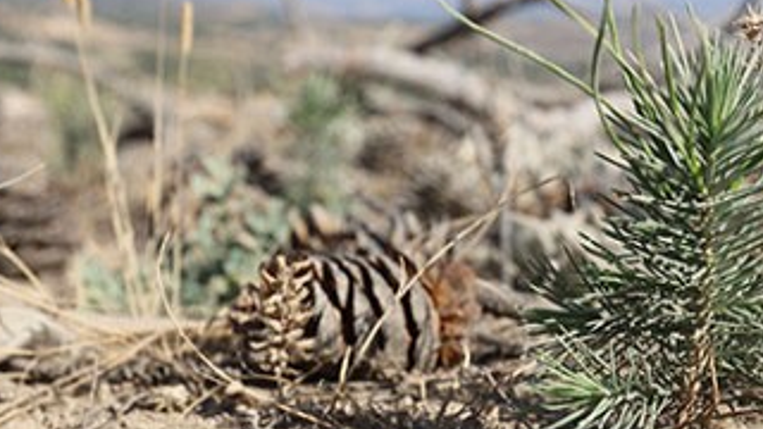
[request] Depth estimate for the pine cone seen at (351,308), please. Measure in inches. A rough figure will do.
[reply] 20 in.
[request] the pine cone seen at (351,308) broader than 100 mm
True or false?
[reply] False.
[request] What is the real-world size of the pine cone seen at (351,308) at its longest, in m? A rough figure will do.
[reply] 0.07 m.
